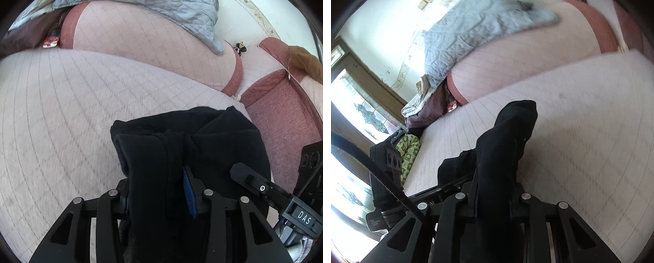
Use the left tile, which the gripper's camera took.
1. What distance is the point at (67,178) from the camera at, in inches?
4.6 in
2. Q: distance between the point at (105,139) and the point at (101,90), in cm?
10.8 cm
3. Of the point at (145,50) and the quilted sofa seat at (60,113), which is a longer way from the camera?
the point at (145,50)
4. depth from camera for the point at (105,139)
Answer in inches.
6.7 in
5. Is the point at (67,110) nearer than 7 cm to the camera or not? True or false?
false
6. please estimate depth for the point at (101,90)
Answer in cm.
21.3 cm
